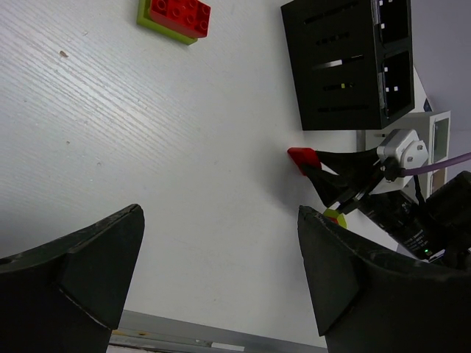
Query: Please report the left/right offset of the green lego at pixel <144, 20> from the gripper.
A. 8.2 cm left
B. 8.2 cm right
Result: A. 8.2 cm left
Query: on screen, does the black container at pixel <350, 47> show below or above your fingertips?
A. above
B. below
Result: A. above
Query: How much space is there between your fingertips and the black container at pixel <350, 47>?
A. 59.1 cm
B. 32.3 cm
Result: B. 32.3 cm
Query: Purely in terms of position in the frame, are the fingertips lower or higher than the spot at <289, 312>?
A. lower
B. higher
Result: B. higher
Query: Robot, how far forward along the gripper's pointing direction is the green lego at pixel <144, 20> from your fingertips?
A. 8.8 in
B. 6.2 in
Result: A. 8.8 in
